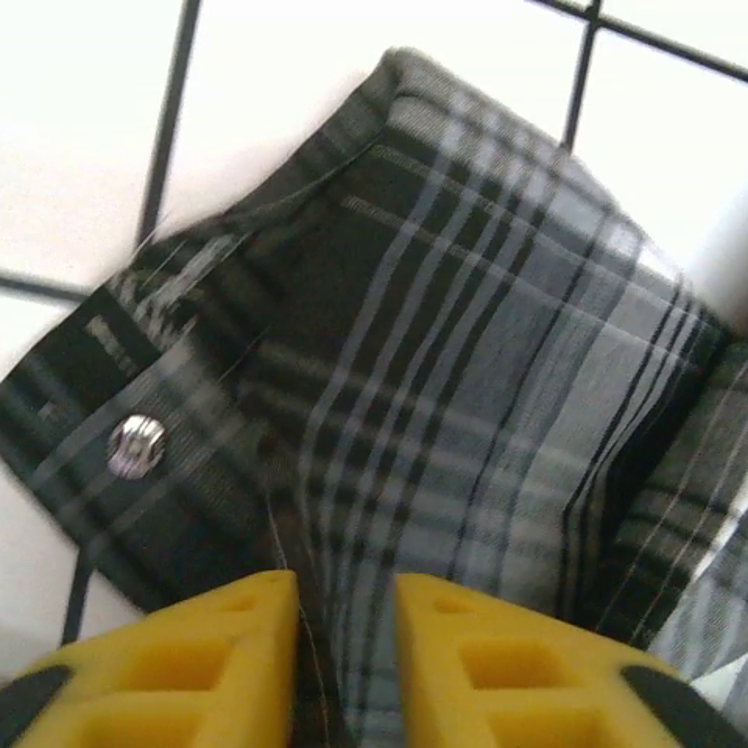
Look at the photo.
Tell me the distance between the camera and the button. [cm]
roughly 13.9 centimetres
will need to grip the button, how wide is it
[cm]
roughly 1.3 centimetres
